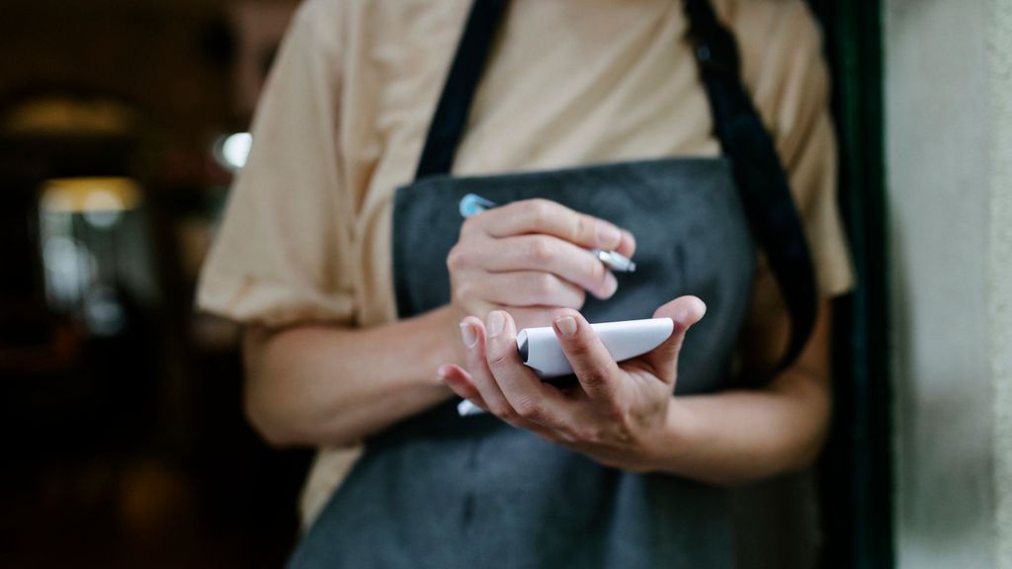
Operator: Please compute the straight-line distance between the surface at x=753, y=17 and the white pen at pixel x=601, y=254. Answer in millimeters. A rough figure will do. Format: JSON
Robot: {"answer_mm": 353}
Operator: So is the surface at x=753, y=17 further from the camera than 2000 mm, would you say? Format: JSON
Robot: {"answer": false}
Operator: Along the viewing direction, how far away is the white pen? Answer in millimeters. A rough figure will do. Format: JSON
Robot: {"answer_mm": 736}
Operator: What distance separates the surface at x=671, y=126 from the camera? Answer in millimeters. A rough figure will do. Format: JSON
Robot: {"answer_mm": 918}
